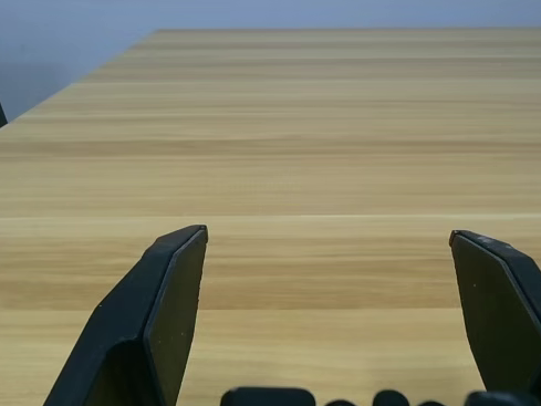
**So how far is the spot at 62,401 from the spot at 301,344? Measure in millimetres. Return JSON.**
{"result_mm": 142}

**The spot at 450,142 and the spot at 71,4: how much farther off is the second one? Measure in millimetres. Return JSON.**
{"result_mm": 600}

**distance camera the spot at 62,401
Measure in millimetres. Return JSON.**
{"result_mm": 66}

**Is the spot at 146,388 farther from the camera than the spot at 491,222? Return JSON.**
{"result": false}

